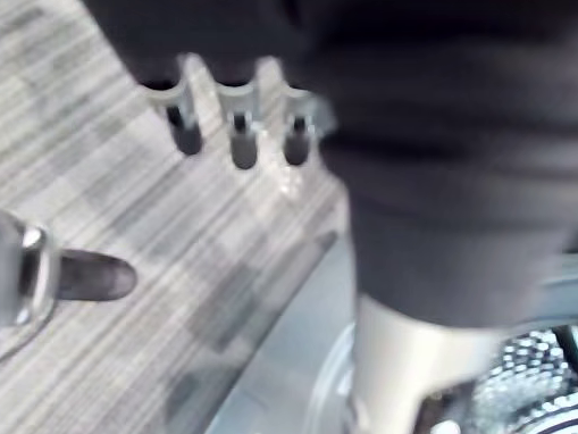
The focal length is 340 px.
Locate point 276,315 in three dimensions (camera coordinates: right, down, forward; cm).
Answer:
(-2.3, 17.8, 60.8)

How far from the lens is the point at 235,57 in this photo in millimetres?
68

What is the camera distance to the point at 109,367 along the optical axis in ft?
1.493

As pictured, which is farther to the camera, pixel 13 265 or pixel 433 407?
pixel 13 265

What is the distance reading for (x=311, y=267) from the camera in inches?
26.14

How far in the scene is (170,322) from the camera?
19.91 inches

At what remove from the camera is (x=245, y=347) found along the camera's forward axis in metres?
0.569

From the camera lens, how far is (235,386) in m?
0.525

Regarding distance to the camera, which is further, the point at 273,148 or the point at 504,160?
the point at 273,148

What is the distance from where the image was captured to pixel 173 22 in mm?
71

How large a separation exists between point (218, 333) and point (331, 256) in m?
0.242

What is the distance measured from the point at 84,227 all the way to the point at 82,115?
0.158 metres

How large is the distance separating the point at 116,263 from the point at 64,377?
0.159 m

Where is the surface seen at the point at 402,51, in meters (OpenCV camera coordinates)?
(0.013, -0.019, 0.042)

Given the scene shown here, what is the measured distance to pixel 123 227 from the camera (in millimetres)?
487

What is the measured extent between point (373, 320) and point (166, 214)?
0.505 m

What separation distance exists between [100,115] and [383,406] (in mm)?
546

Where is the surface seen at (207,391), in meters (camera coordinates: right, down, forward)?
(-0.129, 0.275, 0.523)

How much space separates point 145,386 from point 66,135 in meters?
0.368

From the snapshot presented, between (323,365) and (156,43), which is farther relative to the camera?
(323,365)

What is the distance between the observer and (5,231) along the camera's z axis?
0.229 meters

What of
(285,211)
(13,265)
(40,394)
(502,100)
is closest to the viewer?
(502,100)

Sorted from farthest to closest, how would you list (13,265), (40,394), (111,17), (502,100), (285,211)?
1. (285,211)
2. (40,394)
3. (13,265)
4. (111,17)
5. (502,100)
